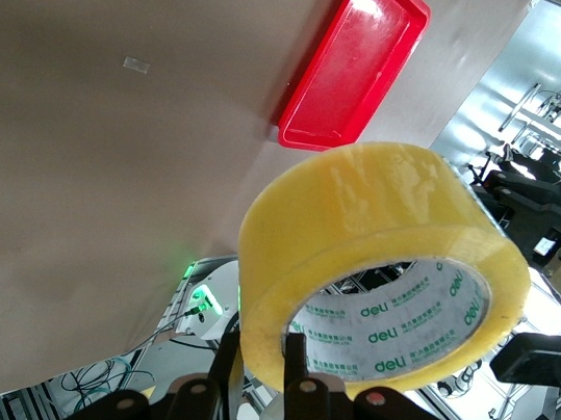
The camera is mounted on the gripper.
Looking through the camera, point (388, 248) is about 12.2 cm away.
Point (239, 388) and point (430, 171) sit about 10.9 cm from each other.
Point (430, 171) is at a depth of 14.1 cm.
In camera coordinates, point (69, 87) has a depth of 45.2 cm.
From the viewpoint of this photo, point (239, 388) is 15.7 cm away.
